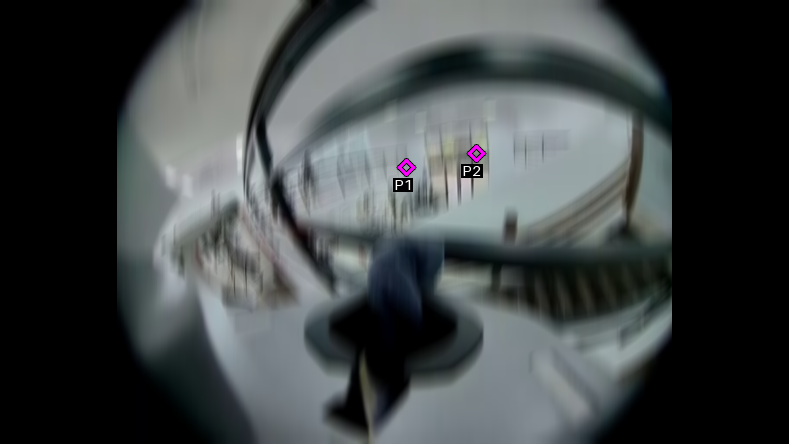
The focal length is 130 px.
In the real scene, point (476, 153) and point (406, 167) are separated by 13 feet, point to point.
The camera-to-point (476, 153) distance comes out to 19 feet.
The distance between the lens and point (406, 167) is 24 feet.
